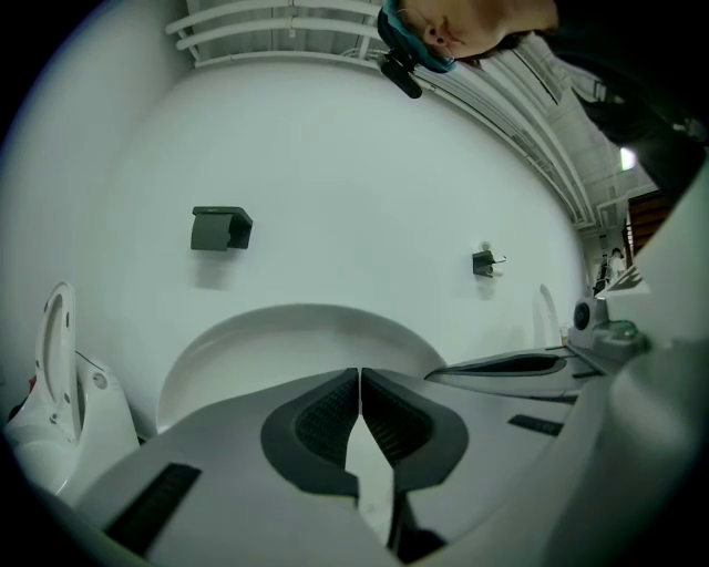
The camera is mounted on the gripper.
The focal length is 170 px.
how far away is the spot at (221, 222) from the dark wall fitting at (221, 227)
The distance is about 1.8 cm.
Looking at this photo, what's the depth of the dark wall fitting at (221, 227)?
Its depth is about 38.7 cm.
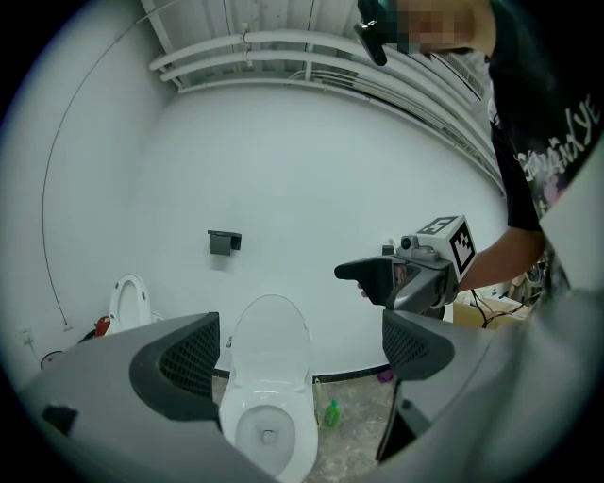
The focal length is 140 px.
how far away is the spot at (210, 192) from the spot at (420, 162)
The distance is about 184.2 cm.
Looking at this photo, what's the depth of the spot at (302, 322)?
Its depth is about 57.9 cm.
